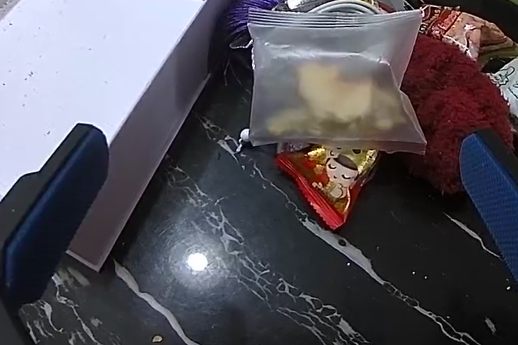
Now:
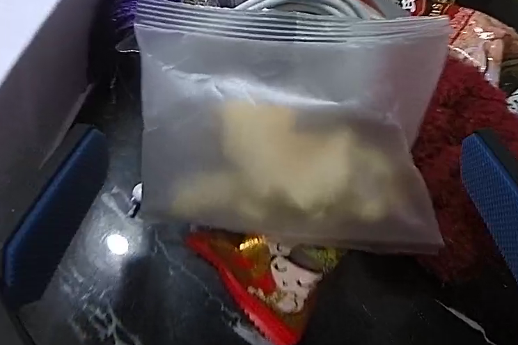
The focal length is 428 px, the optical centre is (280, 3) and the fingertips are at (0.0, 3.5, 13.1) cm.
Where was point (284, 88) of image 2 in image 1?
[333, 53]
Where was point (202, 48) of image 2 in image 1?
[286, 33]
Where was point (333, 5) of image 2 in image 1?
[360, 10]
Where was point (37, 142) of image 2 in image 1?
[177, 111]
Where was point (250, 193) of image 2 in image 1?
[315, 117]
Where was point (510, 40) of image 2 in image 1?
[488, 30]
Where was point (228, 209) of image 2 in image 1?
[301, 129]
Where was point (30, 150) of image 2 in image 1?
[174, 111]
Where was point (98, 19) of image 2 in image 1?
[216, 30]
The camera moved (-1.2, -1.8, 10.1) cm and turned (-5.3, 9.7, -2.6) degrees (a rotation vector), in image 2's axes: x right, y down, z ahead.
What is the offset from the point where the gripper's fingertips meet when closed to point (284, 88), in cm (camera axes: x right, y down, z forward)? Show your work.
Same point in image 1: (333, 53)
Lens distortion: small
Without the rotation = (333, 53) rotated by (5.3, -9.7, 2.6) degrees = (259, 14)
Shift in y = 14 - 88 = -74 px
Pixels from centre = 14 - 3 = 11 px
Depth = (focal length · move down - pixels from centre · move ahead) / shift = (428 · (-1.8) - 11 · 10.1) / (-74) = (-770.4 - 111.1) / (-74) = -881.5 / (-74) = 11.9 cm
Right of the camera = (x - centre x) · depth / focal length = (284 - 280) · 11.9 / 428 = 0.1 cm
Down from the camera = (y - centre y) · depth / focal length = (88 - 3) · 11.9 / 428 = 2.4 cm
Offset = (right, down, depth) - fingertips = (0.1, 2.4, 11.9) - (0.0, 3.5, 13.1) = (0.1, -1.1, -1.2) cm
Is that point where the fingertips would close? maybe
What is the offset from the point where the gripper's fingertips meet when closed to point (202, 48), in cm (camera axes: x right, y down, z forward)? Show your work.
Same point in image 1: (286, 33)
Lens distortion: small
Without the rotation = (286, 33) rotated by (5.3, -9.7, 2.6) degrees = (213, -8)
Shift in y = -8 - 48 = -56 px
Pixels from centre = -8 - 3 = -11 px
Depth = (focal length · move down - pixels from centre · move ahead) / shift = (428 · (-1.8) - (-11) · 10.1) / (-56) = (-770.4 - (-111.1)) / (-56) = -659.3 / (-56) = 11.8 cm
Right of the camera = (x - centre x) · depth / focal length = (202 - 280) · 11.8 / 428 = -2.2 cm
Down from the camera = (y - centre y) · depth / focal length = (48 - 3) · 11.8 / 428 = 1.2 cm
Offset = (right, down, depth) - fingertips = (-2.2, 1.2, 11.8) - (0.0, 3.5, 13.1) = (-2.2, -2.3, -1.3) cm
Is that point where the fingertips would close? no
